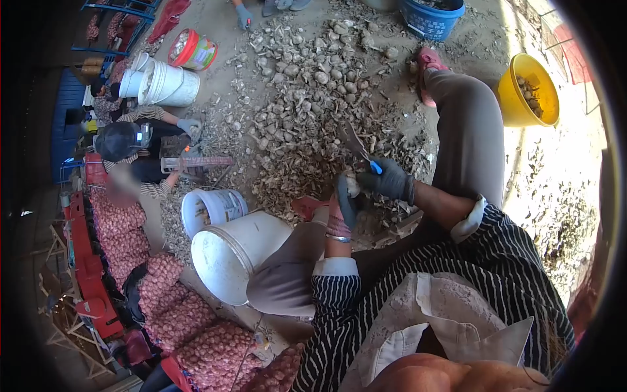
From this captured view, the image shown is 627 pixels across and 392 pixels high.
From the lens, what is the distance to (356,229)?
0.772 metres

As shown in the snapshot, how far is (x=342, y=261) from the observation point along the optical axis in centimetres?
43.1

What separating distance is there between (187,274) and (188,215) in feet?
3.272

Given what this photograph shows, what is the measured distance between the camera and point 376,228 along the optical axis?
752 millimetres

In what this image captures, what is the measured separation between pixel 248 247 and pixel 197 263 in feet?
0.942

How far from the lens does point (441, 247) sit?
334 mm

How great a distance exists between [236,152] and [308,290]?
2.492 feet

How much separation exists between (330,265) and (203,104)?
116.4 cm

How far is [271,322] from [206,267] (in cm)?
60.0

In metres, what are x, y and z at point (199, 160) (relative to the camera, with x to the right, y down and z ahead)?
(-0.494, -0.148, 0.790)

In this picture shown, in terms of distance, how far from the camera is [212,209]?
0.756m

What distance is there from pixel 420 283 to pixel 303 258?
0.329 m

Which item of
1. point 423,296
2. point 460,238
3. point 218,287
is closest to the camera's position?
point 423,296

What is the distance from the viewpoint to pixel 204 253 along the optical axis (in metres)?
0.721

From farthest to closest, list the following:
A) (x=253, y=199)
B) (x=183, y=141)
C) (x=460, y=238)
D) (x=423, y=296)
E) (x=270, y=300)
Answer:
(x=183, y=141)
(x=253, y=199)
(x=270, y=300)
(x=460, y=238)
(x=423, y=296)

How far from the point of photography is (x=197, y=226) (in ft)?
2.910

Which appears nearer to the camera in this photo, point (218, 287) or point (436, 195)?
point (436, 195)

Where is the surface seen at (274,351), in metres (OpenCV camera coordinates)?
(-0.252, 1.119, 1.085)

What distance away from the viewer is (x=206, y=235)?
2.357 ft

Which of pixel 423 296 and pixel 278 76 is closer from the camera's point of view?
pixel 423 296

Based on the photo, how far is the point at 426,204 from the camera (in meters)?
0.342

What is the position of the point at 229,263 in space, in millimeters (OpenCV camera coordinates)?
(-367, 319, 825)

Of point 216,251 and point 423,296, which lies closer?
point 423,296
